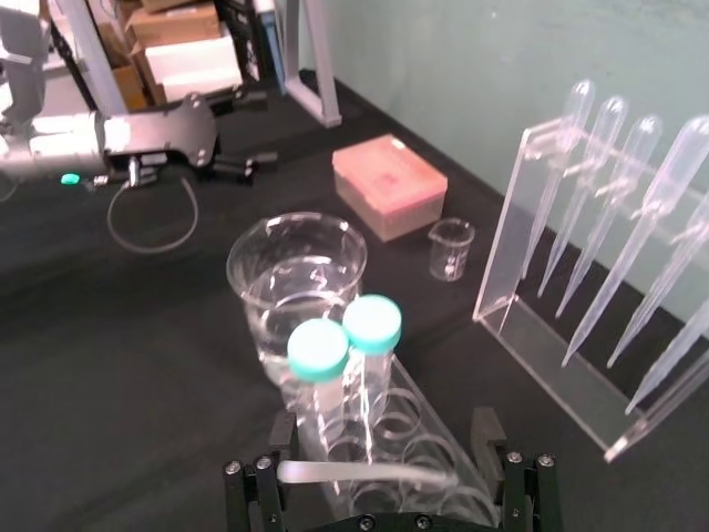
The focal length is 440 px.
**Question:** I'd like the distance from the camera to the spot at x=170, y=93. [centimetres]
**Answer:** 164.7 cm from the camera.

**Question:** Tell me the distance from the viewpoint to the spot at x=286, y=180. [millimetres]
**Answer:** It's roughly 574 mm from the lens.

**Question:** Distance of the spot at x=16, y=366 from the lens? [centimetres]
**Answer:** Looks like 38.3 cm.

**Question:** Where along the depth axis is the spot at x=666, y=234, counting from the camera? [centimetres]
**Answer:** It's 22.0 cm away.

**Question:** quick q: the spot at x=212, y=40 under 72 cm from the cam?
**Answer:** No

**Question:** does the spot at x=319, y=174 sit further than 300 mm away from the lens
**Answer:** Yes

